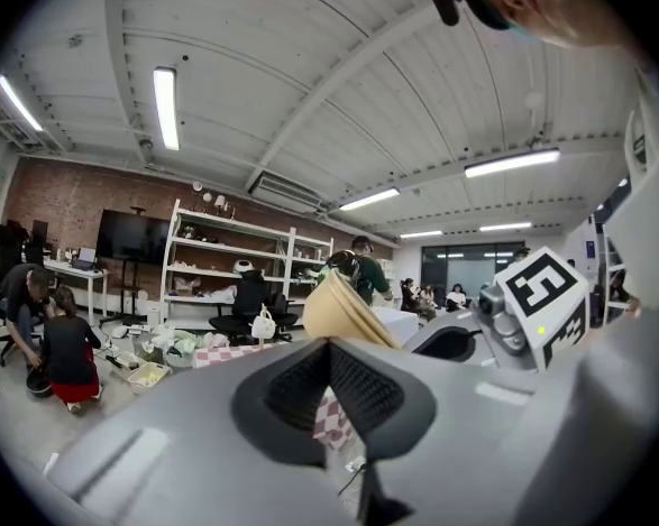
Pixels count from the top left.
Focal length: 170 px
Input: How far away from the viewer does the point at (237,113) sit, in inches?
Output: Maybe 53.1 inches.
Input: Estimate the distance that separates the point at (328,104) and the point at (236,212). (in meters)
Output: Estimated: 2.437 meters.
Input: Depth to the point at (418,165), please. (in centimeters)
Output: About 207.8 centimeters from the camera.
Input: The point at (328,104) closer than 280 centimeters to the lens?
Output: yes
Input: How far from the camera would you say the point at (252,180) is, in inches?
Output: 100.7 inches from the camera.
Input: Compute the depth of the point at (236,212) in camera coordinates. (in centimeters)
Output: I'd say 286.3 centimeters.
